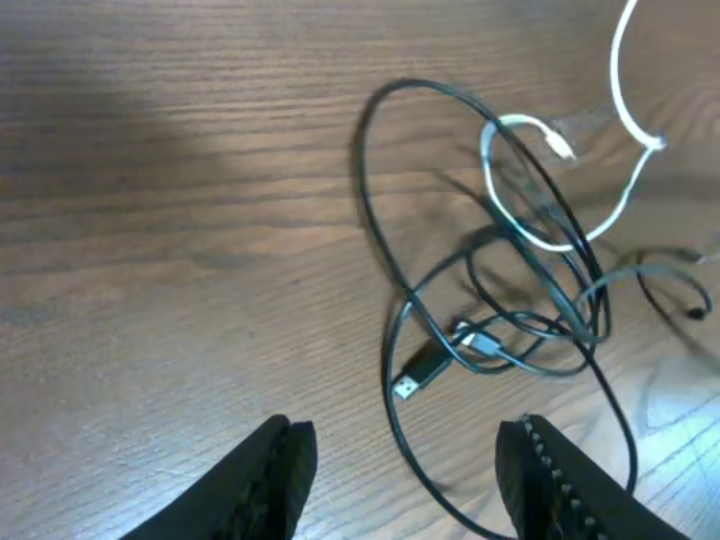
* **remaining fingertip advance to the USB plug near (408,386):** 6.4 inches
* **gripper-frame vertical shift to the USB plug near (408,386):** down 4.7 inches
